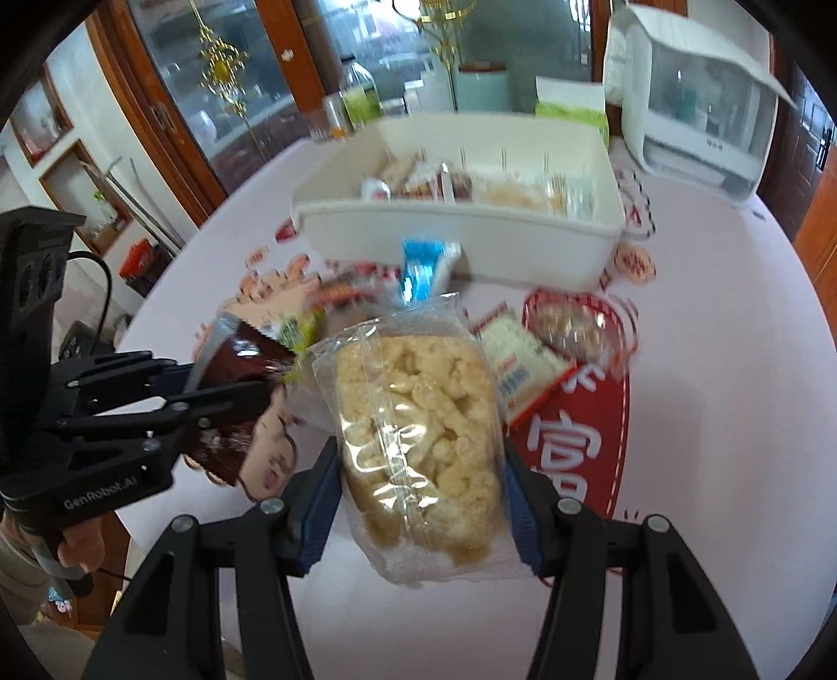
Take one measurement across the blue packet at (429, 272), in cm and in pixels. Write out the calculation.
Actual size ≈ 4.0 cm
Endpoints: (402, 271), (451, 273)
Apparent size = sqrt((451 - 402)^2 + (273 - 271)^2) = 49 px
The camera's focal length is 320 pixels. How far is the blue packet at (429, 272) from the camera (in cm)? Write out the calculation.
Depth = focal length * actual size / apparent size = 320 * 4.0 / 49 = 26.1 cm
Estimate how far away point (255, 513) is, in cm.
7.1
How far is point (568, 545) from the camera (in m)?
0.062
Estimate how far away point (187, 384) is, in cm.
12.4
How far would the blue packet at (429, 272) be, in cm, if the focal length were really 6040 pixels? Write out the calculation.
Depth = focal length * actual size / apparent size = 6040 * 4.0 / 49 = 493.1 cm
